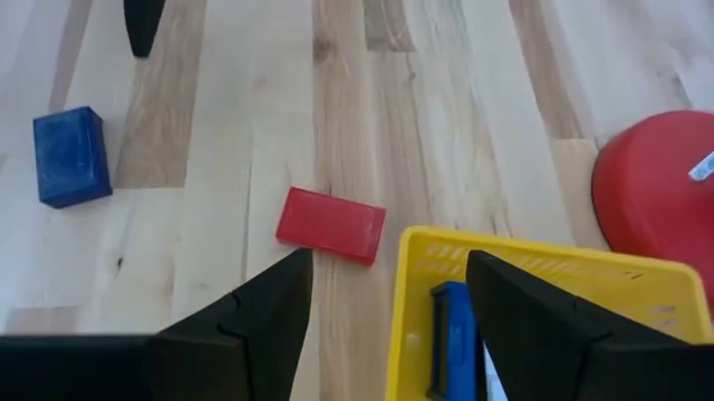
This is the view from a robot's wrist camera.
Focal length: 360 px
How far is the blue block at pixel (70, 154) from where the fingertips are (inches)? Just the number. 9.1
Left or right of the gripper: the red block at pixel (328, 223)? left
How far ahead of the fingertips is the red block at pixel (328, 223), measured along the gripper's pointing direction (inches)? Just the number. 4.3
